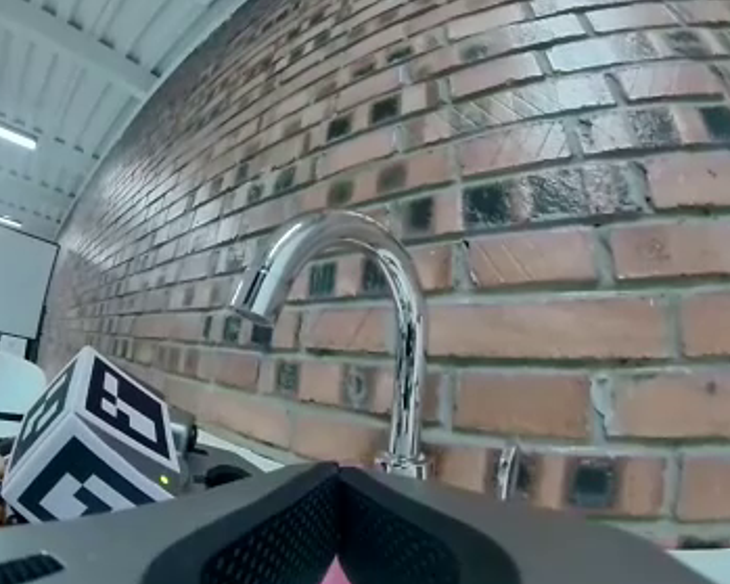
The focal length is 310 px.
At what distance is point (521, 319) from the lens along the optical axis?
0.848 feet

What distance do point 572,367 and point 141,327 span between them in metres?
0.84

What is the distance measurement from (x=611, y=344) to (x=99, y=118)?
11.647ft

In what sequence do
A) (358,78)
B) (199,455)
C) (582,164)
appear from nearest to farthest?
(199,455) → (582,164) → (358,78)

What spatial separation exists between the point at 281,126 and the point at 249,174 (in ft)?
0.35

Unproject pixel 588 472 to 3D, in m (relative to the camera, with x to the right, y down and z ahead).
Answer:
(0.177, 0.136, 0.197)

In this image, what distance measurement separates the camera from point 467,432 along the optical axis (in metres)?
0.26

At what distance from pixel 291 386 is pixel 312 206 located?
9.66 inches

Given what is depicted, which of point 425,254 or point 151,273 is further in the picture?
point 151,273

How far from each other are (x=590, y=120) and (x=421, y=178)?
0.621 ft

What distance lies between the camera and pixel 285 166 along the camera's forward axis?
0.49 metres

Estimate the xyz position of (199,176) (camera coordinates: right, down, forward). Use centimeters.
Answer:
(-39.2, -28.1, 68.0)

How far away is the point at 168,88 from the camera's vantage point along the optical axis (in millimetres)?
1277

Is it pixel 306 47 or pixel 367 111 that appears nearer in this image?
pixel 367 111

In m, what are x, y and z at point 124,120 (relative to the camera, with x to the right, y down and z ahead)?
(-2.082, -1.555, 2.166)

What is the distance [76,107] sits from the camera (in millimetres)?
1904

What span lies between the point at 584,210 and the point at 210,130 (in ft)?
2.79

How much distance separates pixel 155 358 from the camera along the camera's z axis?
584mm

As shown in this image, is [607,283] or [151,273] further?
[151,273]

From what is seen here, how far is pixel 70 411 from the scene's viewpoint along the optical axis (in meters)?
0.09

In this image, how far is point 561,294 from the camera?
0.25 m

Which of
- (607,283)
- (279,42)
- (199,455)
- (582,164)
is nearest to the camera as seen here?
(199,455)

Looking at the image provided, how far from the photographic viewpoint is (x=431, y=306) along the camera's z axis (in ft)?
1.00
